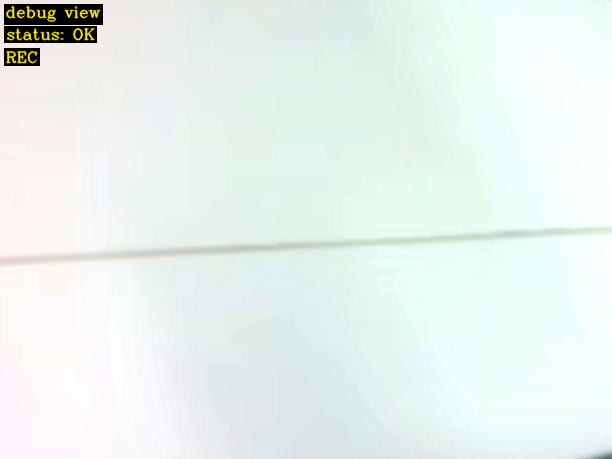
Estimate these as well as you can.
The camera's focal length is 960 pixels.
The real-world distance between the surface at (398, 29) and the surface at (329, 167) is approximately 6.7 inches.
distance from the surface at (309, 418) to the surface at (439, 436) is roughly 2.0 inches
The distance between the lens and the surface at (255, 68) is 20.1 inches.
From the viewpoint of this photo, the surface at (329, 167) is 18.4 inches away.
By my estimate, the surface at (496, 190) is 19.5 inches from the camera.
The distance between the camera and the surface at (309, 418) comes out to 13.7 inches.
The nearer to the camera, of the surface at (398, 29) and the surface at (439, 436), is the surface at (439, 436).
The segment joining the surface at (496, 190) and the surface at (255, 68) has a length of 5.6 inches.
